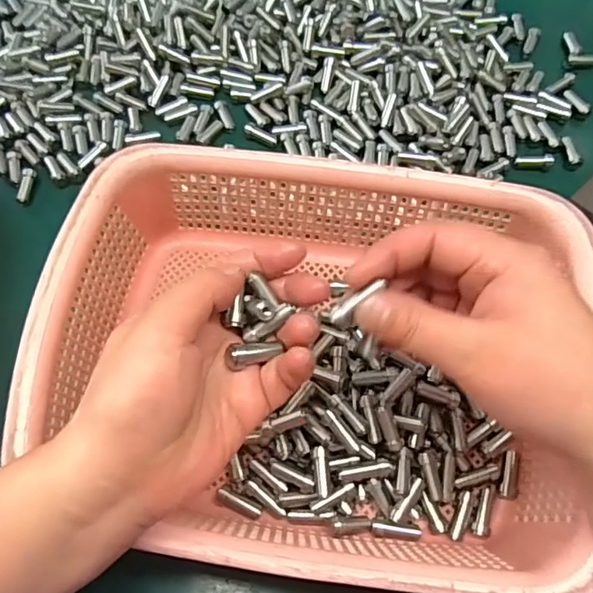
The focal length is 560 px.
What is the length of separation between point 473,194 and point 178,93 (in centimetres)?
24.7

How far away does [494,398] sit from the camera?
22.0cm

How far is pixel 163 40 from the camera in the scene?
45.1 cm

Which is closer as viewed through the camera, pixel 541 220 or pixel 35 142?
pixel 541 220

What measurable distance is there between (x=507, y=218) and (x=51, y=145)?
1.075 feet

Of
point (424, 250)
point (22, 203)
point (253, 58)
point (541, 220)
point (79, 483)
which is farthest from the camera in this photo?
point (253, 58)

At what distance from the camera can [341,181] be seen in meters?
0.331

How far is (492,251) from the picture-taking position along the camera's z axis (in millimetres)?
225

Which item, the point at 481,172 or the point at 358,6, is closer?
the point at 481,172

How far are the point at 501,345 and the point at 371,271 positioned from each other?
59mm

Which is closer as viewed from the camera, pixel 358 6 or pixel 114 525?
pixel 114 525

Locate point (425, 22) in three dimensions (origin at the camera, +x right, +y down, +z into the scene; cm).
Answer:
(10.3, -22.0, 46.2)

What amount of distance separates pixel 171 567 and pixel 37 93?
1.184 feet

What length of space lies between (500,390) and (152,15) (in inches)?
15.98

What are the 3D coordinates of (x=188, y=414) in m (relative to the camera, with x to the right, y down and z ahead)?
(-0.043, 0.046, 0.215)

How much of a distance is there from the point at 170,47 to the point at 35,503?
37.3 cm

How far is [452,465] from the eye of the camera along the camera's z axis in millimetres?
315

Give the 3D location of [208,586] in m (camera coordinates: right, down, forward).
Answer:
(-0.049, 0.159, 0.301)

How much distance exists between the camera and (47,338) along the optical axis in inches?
11.08

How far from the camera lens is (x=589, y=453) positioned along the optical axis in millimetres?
211

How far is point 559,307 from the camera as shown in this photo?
0.697 ft

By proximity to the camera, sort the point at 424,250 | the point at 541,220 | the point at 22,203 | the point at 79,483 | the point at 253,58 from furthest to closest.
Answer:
the point at 253,58 → the point at 22,203 → the point at 541,220 → the point at 424,250 → the point at 79,483

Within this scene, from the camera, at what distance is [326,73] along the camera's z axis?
452 mm
